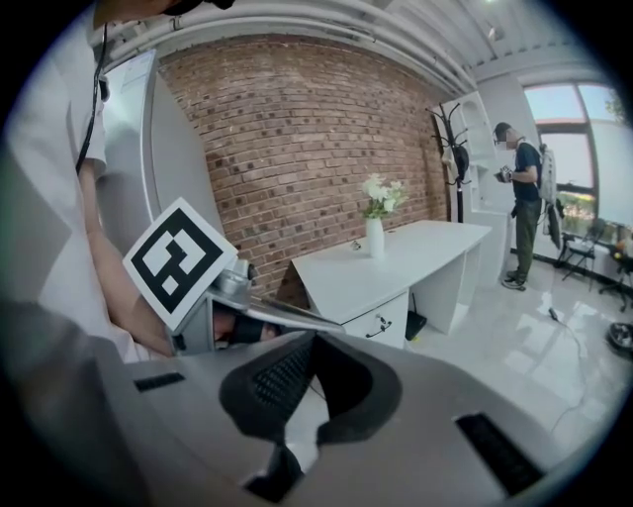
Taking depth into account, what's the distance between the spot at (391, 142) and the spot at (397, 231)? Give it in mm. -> 740 mm
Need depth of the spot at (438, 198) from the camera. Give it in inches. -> 51.6 in
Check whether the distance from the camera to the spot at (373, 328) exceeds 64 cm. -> no
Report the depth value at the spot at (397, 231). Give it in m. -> 1.013 m
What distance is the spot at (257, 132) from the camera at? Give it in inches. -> 26.6 in
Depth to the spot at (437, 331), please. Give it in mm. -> 889 mm
